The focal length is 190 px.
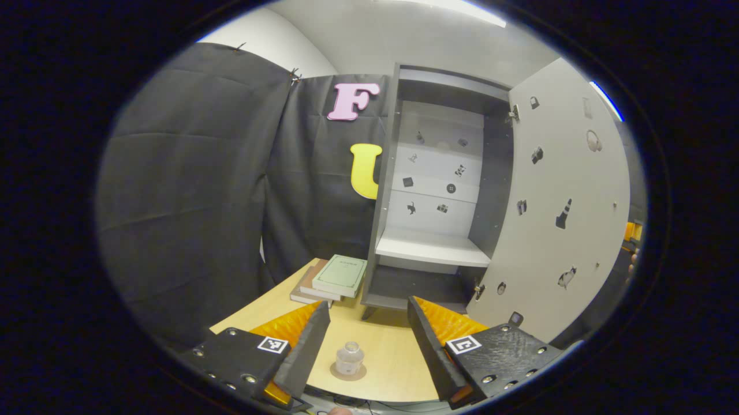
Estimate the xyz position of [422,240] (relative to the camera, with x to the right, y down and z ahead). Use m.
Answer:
(0.191, 0.120, 0.633)

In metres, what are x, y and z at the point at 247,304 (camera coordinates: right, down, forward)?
(-0.787, 0.688, 0.853)

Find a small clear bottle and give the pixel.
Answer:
(350, 357)

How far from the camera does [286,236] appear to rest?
3.327ft

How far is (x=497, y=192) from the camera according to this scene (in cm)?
50.0

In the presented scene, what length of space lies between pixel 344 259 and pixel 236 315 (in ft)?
1.93

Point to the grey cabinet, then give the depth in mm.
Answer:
[430,248], 558 mm

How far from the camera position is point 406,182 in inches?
29.09

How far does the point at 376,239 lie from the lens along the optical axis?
494mm

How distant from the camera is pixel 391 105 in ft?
1.32

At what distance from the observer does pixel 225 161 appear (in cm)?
68.3

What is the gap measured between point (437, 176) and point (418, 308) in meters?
0.68

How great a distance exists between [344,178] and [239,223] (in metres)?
0.65

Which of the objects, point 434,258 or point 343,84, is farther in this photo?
point 343,84

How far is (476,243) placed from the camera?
0.62 m

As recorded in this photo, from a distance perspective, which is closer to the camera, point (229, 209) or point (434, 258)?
point (434, 258)

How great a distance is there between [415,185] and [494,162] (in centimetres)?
34.1

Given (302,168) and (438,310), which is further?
(302,168)

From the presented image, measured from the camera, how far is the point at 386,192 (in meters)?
0.51
